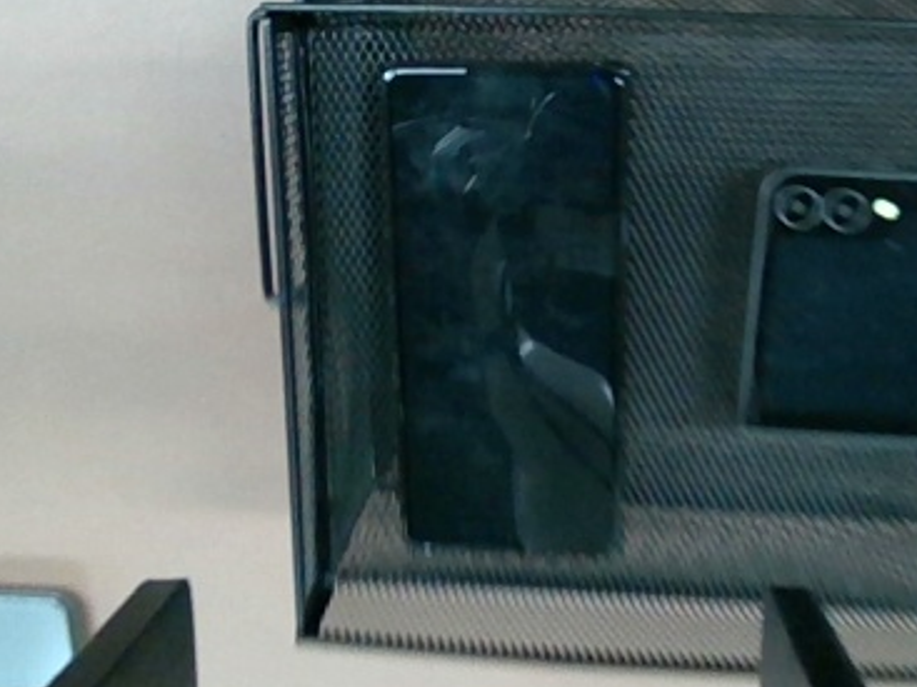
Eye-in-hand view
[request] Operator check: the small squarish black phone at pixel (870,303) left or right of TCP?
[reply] Right.
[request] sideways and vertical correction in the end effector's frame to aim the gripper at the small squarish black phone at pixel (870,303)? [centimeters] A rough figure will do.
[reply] Right: 10 cm; up: 3 cm.
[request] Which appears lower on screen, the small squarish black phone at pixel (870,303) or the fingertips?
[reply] The fingertips.
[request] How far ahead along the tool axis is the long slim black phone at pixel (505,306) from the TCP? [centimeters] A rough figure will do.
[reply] 13 cm.
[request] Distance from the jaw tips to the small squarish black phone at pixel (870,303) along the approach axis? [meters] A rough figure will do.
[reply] 0.12 m.
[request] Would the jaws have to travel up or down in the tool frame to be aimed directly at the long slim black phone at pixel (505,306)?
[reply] Up.
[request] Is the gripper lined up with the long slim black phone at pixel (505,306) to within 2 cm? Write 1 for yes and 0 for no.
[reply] 0
